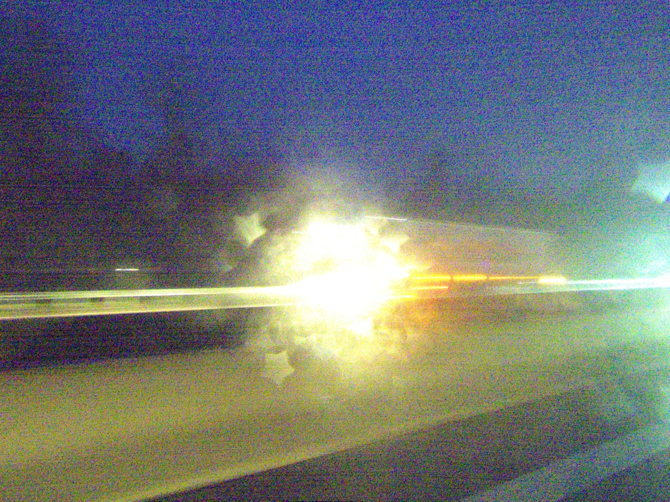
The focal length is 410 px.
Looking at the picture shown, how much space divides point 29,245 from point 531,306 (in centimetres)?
2673

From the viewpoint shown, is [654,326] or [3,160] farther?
[3,160]

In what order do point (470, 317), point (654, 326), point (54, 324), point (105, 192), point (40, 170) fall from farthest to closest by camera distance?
point (105, 192), point (40, 170), point (654, 326), point (470, 317), point (54, 324)

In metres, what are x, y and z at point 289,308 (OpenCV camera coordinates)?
(-0.55, 0.67, 4.99)

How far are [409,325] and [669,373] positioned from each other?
4085 mm

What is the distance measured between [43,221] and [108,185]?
1332 cm

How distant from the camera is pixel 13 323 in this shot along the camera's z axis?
3.68 meters

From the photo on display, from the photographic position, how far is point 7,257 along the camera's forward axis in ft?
84.6

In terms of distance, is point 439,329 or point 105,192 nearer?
point 439,329

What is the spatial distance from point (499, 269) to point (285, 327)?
74.6 feet

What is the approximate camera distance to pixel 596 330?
5.67 meters

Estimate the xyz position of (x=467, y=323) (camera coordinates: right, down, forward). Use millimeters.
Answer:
(1395, 741, 4372)

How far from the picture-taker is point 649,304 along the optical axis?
21.5 feet

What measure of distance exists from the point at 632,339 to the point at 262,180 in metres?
25.5

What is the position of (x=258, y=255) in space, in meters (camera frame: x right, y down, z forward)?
(-5.86, 0.32, 31.67)

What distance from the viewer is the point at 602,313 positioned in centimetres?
577

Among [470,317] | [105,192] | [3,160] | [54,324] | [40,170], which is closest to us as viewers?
[54,324]

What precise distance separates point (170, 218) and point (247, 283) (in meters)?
15.9

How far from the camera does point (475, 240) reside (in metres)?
23.3

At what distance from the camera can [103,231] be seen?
121 feet

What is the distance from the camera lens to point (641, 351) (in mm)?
6038

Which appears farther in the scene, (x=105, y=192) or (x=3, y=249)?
(x=105, y=192)

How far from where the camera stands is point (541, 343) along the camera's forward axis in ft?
16.4
